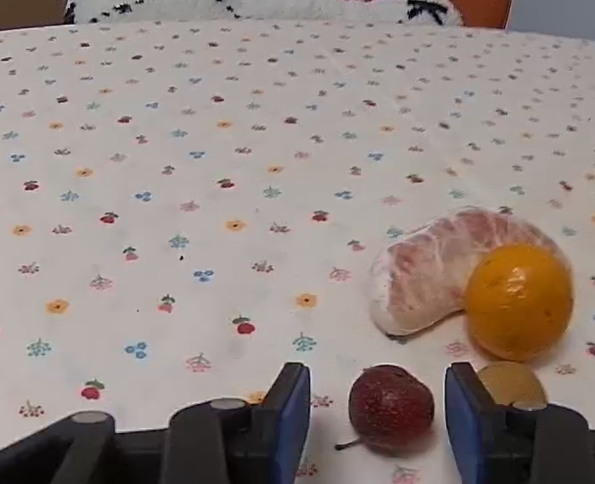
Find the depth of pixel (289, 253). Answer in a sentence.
Measured from the camera, pixel (289, 253) is 24.3 cm away.

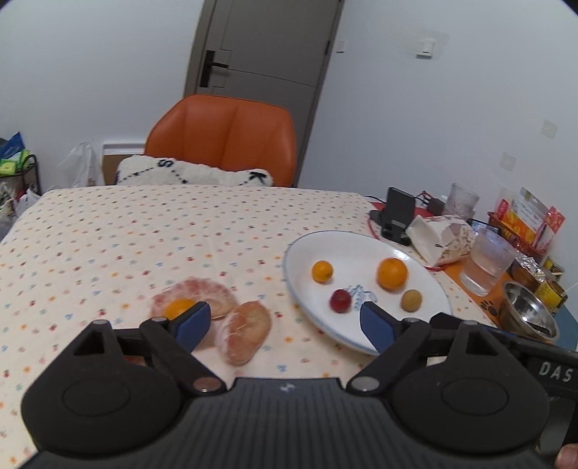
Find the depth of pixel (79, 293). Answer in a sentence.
Measured from the camera, pixel (79, 293) is 20.8 cm away.

